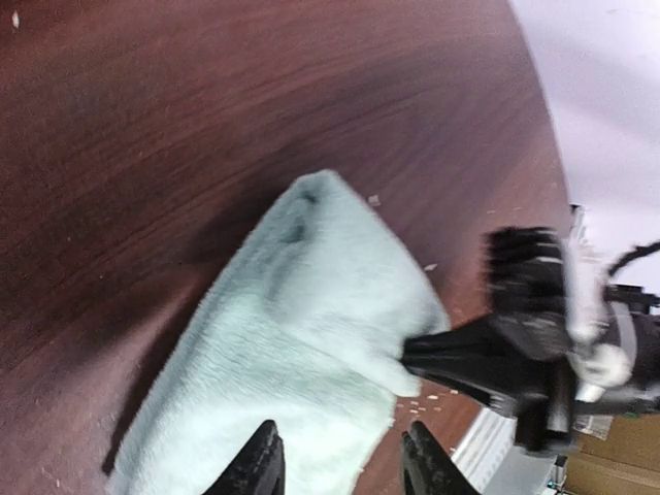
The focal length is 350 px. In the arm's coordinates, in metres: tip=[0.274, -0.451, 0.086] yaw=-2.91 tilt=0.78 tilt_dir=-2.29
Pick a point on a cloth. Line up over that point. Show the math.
Cloth: at (299, 340)
Spot straight below the gripper: (260, 383)
Offset right in the image: about 0.019 m
Offset up in the image: about 0.016 m
Image right, in the arm's axes = (cos(yaw), sin(yaw)) = (cos(-2.91), sin(-2.91)) = (-0.973, -0.230)
Image up, in the arm's axes = (-sin(yaw), cos(yaw)) = (0.230, -0.973)
Move = offset right * image right + offset up * image up = 0.019 * (-0.973, -0.230) + 0.016 * (0.230, -0.973) = (-0.015, -0.020) m
Target = tip + move = (0.274, -0.451) + (-0.015, -0.020) = (0.259, -0.471) m
Distance to move = sqrt((-0.015)^2 + (-0.020)^2) = 0.025 m
Lined up before moving (within 0.02 m)? 0.025 >= 0.02, so no
